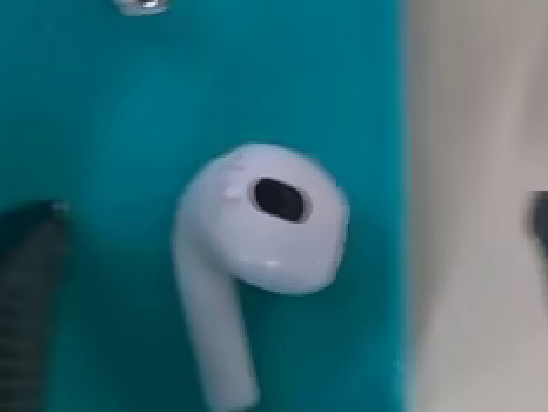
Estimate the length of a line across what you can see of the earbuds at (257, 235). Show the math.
Real size ≈ 2.7 cm
Edge pixels: (190, 342), (307, 157)
Apparent size = √((307 - 190)² + (342 - 157)²) = 219 px
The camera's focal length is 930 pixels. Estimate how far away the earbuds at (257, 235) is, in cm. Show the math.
Depth = focal length · real size / apparent size = 930 · 2.7 / 219 = 11.5 cm
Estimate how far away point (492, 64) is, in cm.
11.6
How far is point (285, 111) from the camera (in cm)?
11.3
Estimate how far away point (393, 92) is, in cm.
11.4
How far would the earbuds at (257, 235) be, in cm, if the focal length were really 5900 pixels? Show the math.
Depth = focal length · real size / apparent size = 5900 · 2.7 / 219 = 72.7 cm
